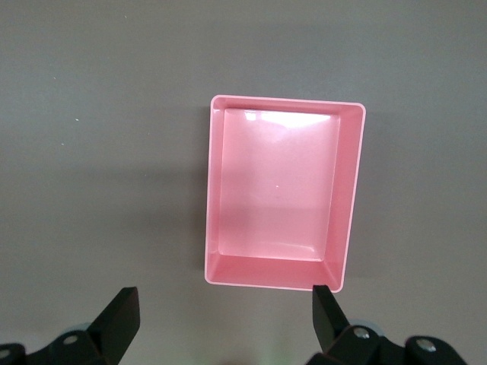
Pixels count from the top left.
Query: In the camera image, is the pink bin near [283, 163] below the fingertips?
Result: no
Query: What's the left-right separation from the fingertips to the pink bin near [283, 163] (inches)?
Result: 3.5in right
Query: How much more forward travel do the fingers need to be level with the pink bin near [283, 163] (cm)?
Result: 41.4cm
